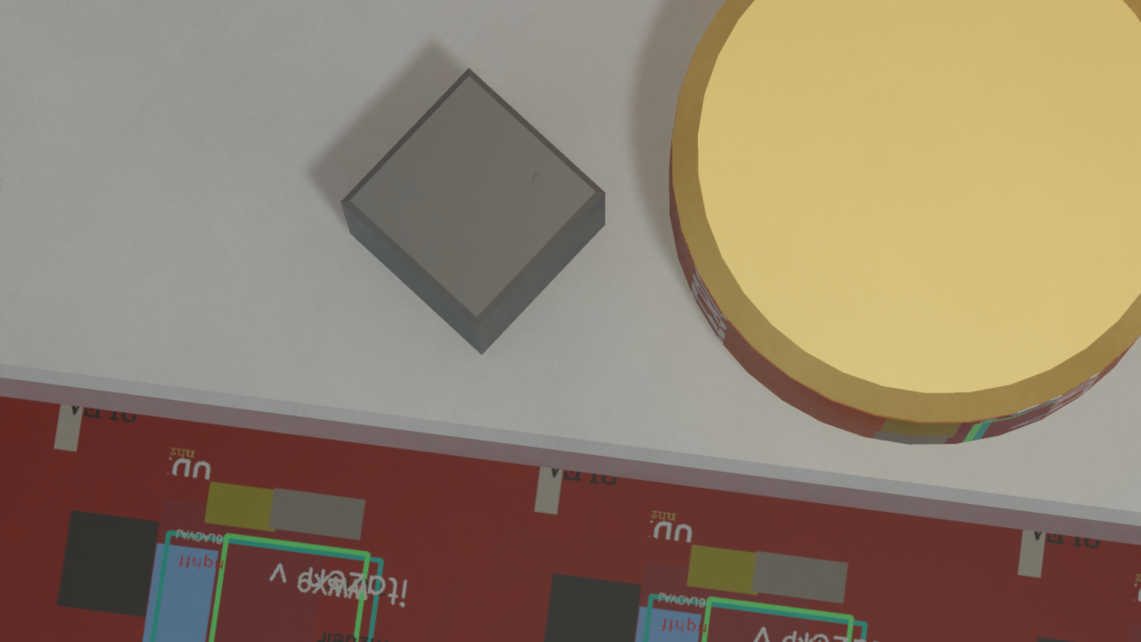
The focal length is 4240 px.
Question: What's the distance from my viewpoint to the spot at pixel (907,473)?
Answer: Around 0.699m.

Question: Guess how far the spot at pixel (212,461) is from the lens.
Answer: Estimated at 1.360m.

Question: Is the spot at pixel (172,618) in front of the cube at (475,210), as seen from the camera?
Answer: no

